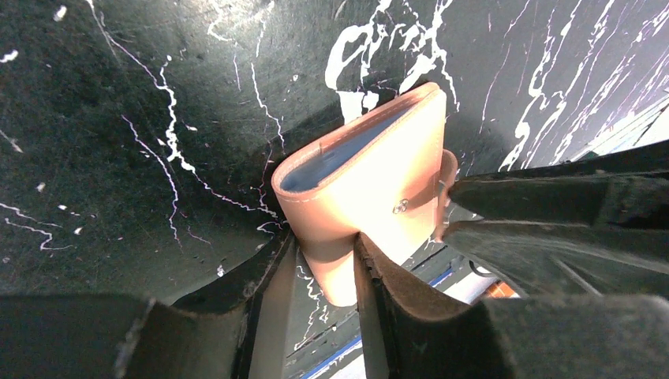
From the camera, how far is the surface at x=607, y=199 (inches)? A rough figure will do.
approx. 5 inches

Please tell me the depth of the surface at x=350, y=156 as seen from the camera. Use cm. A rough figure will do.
approx. 12 centimeters

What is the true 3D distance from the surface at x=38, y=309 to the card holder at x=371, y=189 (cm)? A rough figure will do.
approx. 10 centimeters

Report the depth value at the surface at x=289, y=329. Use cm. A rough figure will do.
approx. 22 centimeters

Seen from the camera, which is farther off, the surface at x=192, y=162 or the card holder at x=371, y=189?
the card holder at x=371, y=189

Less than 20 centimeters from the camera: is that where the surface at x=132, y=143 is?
yes

